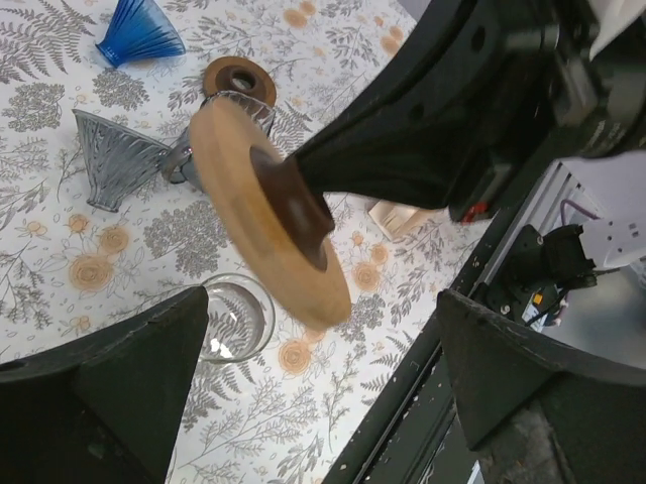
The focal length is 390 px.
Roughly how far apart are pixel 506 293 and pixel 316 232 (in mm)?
532

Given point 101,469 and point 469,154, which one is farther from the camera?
point 469,154

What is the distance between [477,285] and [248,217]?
0.552 metres

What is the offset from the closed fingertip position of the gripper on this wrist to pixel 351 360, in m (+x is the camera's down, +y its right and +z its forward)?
(0.123, 0.036, 0.340)

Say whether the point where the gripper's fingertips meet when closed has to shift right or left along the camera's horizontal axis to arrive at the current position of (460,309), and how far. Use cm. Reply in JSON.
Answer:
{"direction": "right", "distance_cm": 4.5}

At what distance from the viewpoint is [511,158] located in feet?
0.489

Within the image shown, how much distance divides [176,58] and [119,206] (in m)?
0.233

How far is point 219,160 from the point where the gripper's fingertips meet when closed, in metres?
0.062

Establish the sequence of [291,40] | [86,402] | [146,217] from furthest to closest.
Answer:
[291,40] → [146,217] → [86,402]

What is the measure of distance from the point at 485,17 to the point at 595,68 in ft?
0.121

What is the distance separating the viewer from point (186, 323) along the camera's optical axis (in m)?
0.127

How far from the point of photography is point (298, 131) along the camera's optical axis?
1.854ft

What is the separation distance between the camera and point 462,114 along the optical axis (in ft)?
0.461

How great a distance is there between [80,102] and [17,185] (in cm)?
12.1

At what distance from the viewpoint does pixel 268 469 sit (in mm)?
413

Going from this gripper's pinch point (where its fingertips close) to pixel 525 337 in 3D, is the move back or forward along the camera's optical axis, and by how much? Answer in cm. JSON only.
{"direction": "back", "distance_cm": 5.3}

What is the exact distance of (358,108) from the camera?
167 mm

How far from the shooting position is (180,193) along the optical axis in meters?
0.467

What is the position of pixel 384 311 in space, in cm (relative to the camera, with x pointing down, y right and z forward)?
(8.8, 8.0, 53.0)

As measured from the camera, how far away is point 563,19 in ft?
0.382

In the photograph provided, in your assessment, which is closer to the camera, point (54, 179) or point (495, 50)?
point (495, 50)

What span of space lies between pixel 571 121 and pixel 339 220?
0.432 m

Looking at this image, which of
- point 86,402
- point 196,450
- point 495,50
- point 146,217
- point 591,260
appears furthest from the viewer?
point 591,260

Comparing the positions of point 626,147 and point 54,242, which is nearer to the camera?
point 626,147

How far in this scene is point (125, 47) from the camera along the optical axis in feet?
1.517

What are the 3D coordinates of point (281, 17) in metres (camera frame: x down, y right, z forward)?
(-0.363, -0.069, 0.621)

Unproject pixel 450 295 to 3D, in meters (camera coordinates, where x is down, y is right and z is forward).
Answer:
(0.017, 0.044, 0.136)
